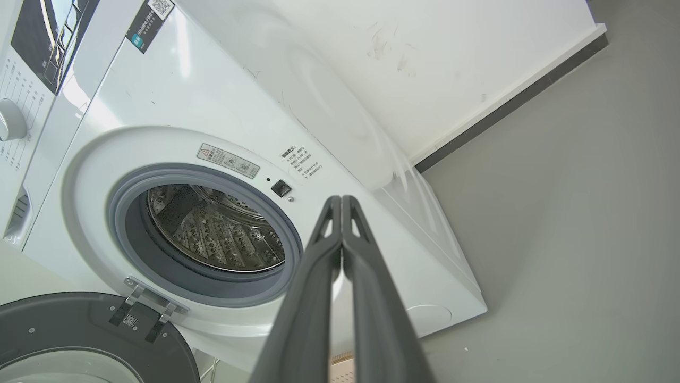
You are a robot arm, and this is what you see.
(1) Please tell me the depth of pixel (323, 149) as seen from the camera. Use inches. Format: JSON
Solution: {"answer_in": 13.2}
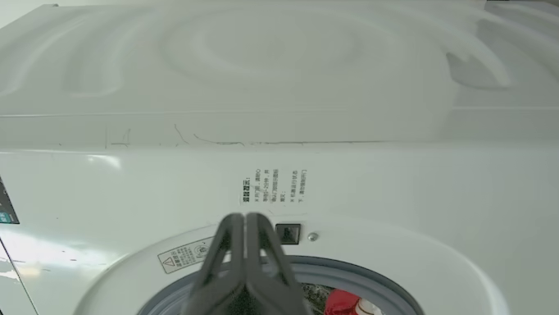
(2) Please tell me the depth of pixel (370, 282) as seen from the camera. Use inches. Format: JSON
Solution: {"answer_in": 15.7}
